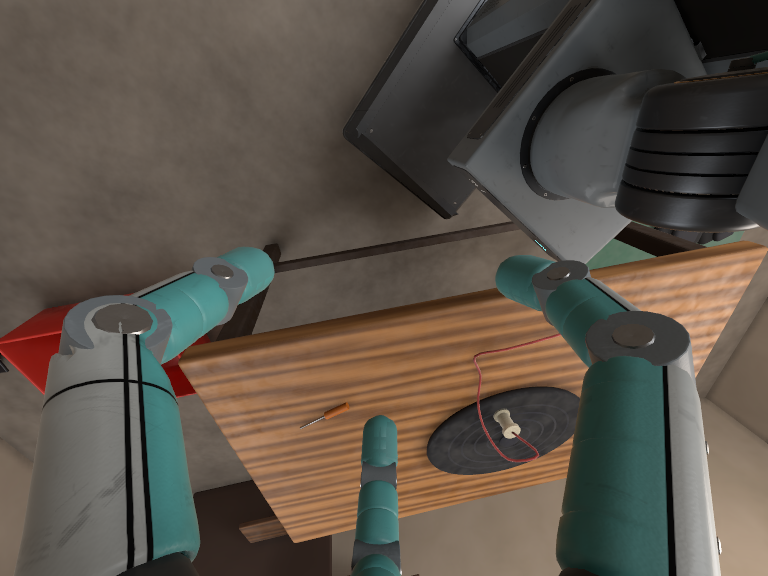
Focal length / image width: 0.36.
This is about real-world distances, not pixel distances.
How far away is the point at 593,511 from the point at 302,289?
4.513 ft

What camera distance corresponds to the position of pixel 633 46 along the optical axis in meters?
0.373

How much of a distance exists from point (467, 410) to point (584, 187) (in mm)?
615

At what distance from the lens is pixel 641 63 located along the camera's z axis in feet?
1.260

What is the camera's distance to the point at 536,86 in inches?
14.91

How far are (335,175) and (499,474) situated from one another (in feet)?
3.976

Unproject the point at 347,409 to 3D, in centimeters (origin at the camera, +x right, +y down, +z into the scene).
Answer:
(-8.7, 28.9, 71.3)

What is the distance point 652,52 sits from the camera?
0.380 meters

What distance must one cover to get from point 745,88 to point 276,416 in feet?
2.767

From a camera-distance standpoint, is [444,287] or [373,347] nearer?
[373,347]

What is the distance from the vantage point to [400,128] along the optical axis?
871 mm

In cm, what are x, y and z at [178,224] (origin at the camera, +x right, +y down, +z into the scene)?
(-78.7, -24.3, 114.6)

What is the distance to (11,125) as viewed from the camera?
93.2 centimetres

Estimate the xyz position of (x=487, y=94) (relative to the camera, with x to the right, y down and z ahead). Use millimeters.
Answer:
(298, -558, 863)

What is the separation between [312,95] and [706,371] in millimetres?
3100

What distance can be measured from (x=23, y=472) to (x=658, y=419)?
8.670ft

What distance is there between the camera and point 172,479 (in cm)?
4.8

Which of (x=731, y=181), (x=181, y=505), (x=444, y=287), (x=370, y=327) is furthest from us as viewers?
(x=444, y=287)

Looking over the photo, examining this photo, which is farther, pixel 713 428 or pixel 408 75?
pixel 713 428

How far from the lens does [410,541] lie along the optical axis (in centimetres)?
179.7

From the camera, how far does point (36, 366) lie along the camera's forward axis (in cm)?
115.4

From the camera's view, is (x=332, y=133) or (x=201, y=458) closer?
(x=332, y=133)

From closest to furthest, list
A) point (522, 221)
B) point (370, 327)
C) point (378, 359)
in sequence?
point (522, 221) < point (370, 327) < point (378, 359)
